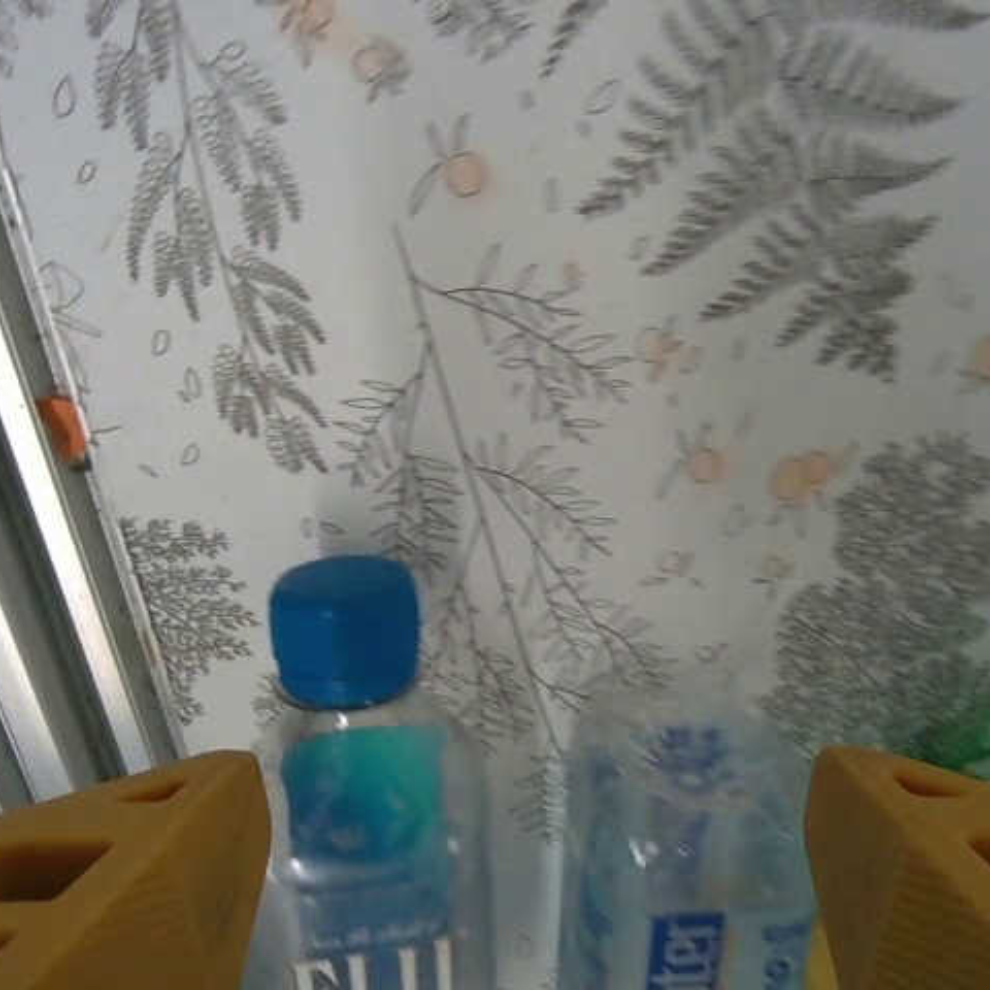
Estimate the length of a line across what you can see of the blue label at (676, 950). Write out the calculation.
Physical size ≈ 1.6 cm
Endpoints: (650, 950), (722, 950)
Size in pixels = 722 - 650 = 72 px
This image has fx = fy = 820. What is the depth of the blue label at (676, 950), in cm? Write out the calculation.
Distance from the camera = focal length · physical size / size in pixels = 820 · 1.6 / 72 = 18.2 cm
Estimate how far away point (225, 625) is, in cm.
19.3
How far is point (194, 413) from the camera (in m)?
0.177
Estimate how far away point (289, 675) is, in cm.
16.1
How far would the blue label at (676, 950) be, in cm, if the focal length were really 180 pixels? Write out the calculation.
Distance from the camera = focal length · physical size / size in pixels = 180 · 1.6 / 72 = 4.0 cm
